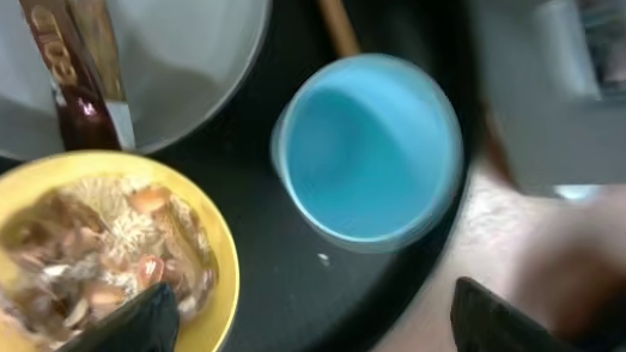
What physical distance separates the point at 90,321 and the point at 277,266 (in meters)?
0.102

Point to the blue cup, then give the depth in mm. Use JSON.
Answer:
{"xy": [368, 144], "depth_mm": 214}

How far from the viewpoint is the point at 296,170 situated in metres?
0.233

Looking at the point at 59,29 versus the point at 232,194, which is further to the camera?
the point at 232,194

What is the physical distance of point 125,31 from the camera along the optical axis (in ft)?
0.673

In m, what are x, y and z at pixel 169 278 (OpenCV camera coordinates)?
(-0.077, 0.055, 0.211)

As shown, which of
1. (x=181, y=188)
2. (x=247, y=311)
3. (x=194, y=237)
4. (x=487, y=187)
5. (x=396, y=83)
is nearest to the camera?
(x=396, y=83)

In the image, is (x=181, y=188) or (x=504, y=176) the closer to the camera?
(x=181, y=188)

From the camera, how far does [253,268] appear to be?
0.238 metres

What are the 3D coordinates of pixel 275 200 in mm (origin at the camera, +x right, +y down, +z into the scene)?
(-23, 15, 238)

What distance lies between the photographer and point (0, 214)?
6.77 inches

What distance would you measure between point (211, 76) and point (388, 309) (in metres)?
0.183

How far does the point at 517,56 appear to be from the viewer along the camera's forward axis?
237 millimetres

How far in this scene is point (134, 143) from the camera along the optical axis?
19.0cm

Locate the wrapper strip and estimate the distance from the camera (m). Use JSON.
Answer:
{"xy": [54, 44], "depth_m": 0.173}

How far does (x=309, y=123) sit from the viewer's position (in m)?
0.230

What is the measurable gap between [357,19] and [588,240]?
0.857 feet

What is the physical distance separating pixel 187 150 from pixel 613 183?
24.6 centimetres

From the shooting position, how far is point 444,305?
0.925 ft
